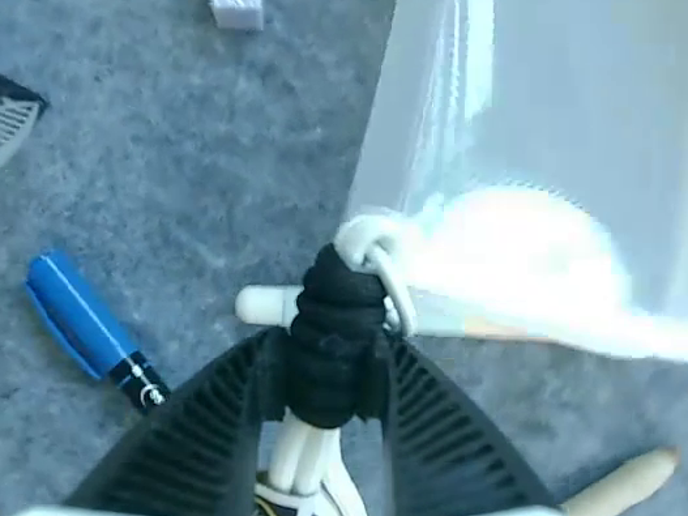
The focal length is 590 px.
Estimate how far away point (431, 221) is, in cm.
19.5
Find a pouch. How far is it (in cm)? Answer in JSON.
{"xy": [562, 115], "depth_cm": 20.7}
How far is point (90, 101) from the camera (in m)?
0.195
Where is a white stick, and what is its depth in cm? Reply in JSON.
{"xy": [264, 303], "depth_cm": 18.2}
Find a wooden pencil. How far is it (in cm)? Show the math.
Location: (614, 487)
Opposite edges: (613, 471), (635, 504)
Span in the image = sqrt((635 - 613)^2 + (504 - 471)^2) = 40 px
True span ≈ 1.3 cm
Distance from the camera = focal length * true span / span in the image = 590 * 1.3 / 40 = 19.2 cm
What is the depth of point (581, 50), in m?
0.211
